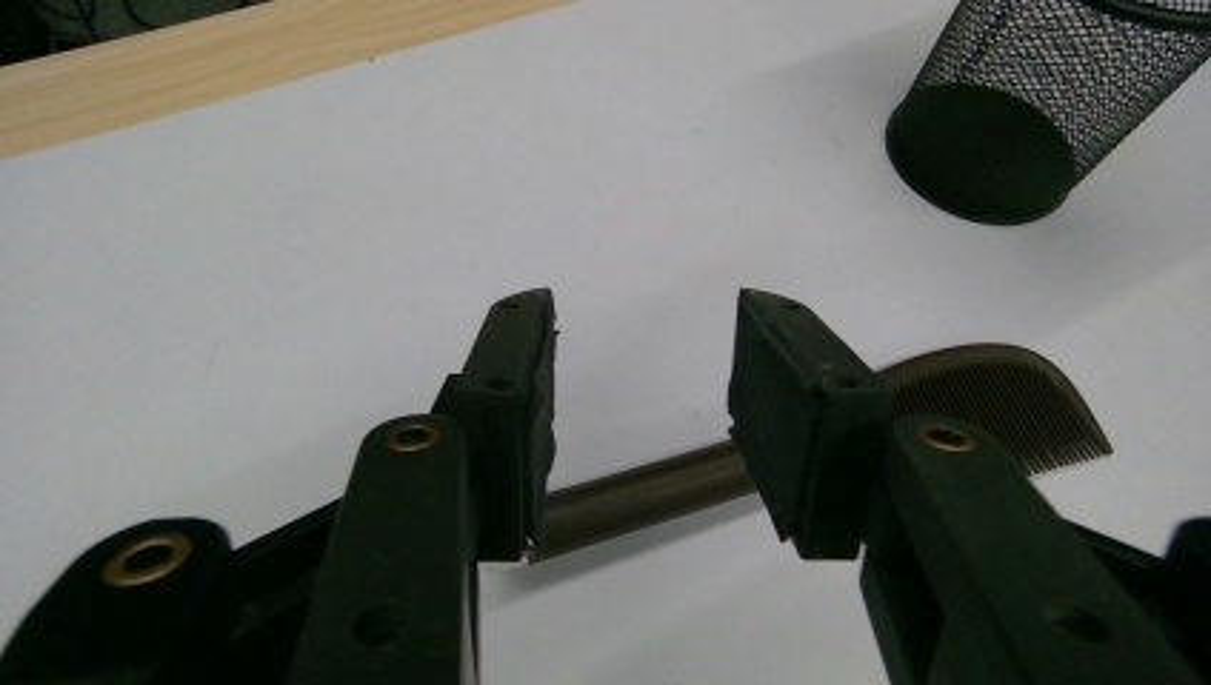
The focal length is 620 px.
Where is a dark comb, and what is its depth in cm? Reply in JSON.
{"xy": [986, 383], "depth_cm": 22.4}
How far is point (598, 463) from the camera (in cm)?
21.4
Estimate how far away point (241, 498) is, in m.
0.203
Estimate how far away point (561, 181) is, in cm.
27.1
